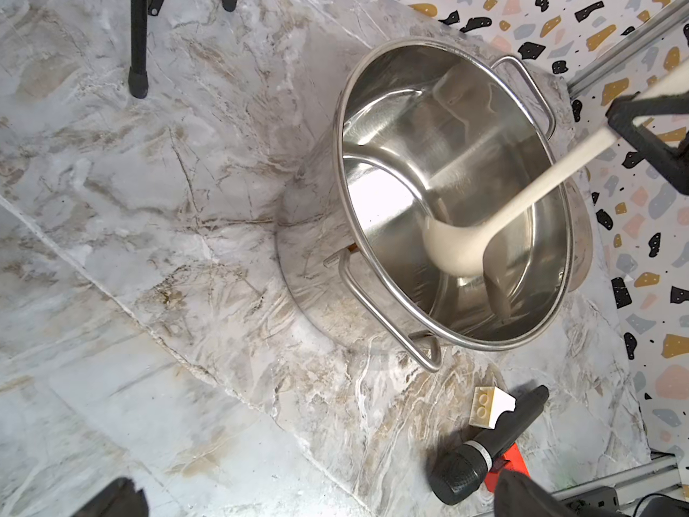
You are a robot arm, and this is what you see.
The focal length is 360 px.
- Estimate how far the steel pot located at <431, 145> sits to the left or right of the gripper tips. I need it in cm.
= 14.1 to the right
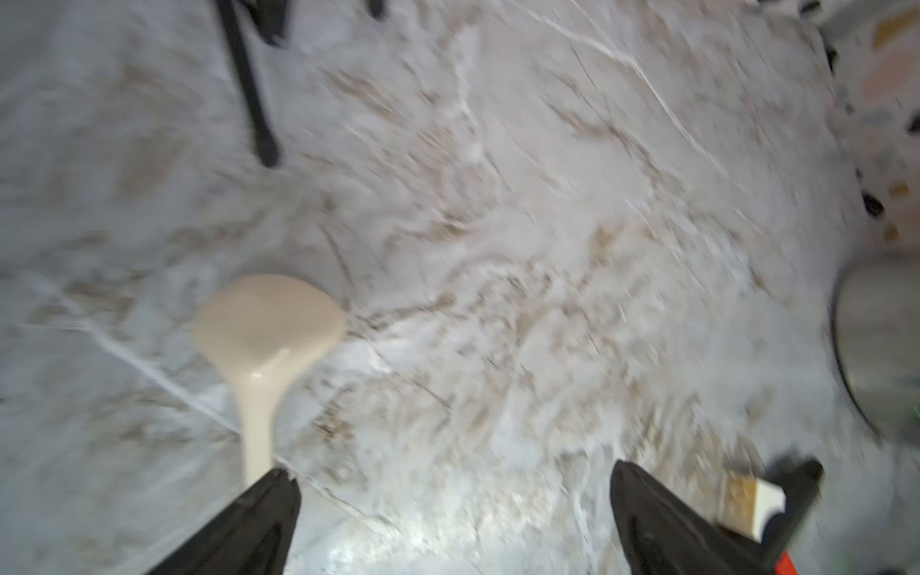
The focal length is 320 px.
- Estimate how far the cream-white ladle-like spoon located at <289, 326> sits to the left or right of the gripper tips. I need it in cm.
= 10.3 to the left
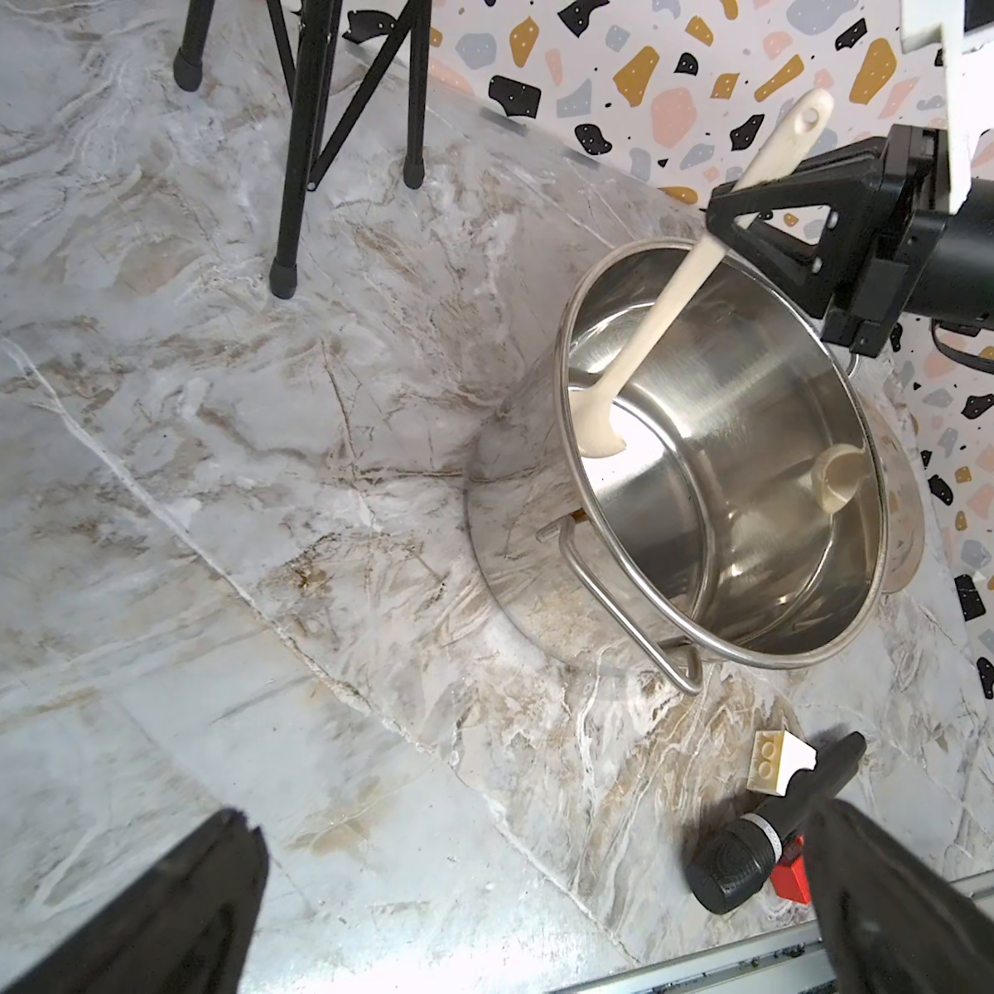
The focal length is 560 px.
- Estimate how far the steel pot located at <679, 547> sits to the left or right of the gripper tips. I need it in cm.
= 13.3 to the right
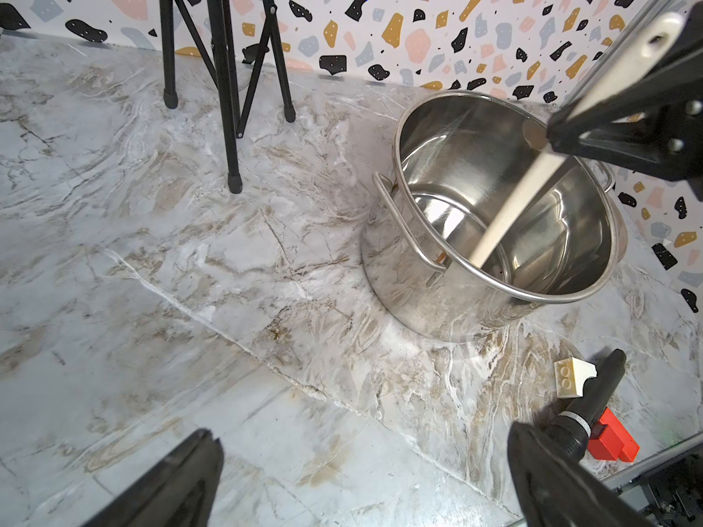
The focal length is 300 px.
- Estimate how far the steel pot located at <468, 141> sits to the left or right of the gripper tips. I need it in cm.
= 14.6 to the right
